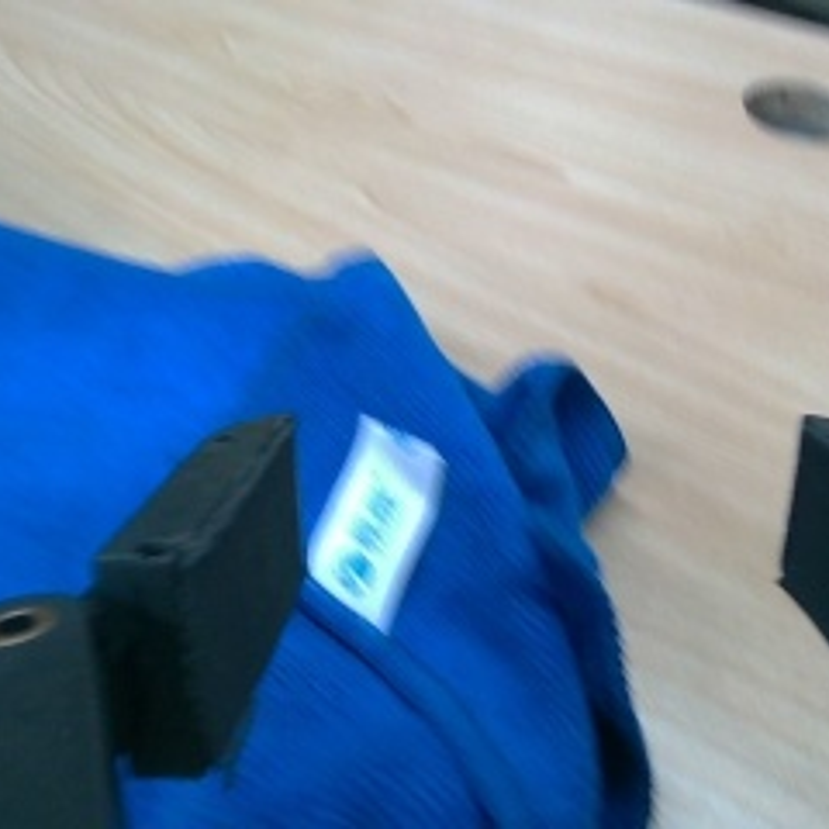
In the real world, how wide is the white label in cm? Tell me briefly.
Something like 2.5 centimetres.
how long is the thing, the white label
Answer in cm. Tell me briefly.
About 4.4 centimetres, I think.
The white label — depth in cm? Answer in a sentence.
I'd estimate 17.4 centimetres.
